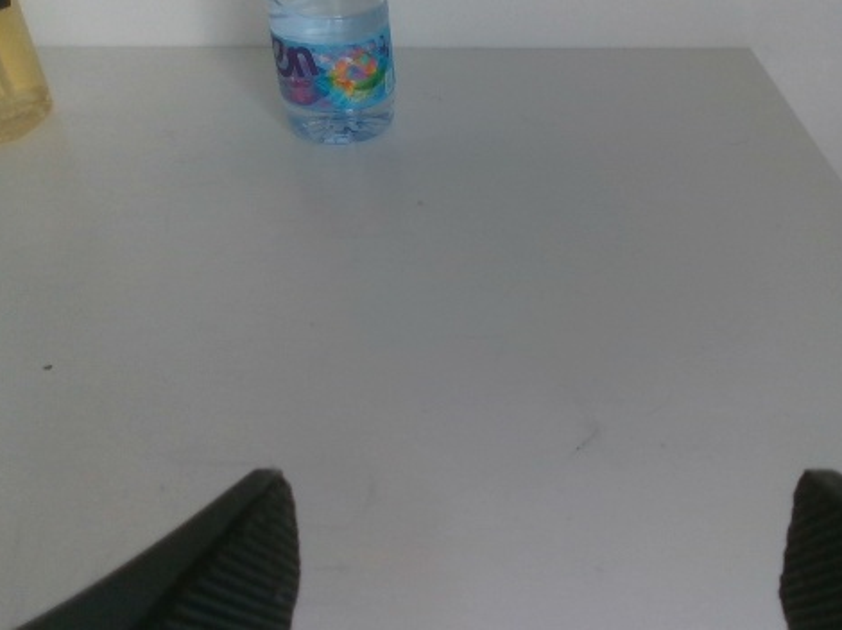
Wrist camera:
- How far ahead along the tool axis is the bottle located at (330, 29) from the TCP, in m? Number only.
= 0.359
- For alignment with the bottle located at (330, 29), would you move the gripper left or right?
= left
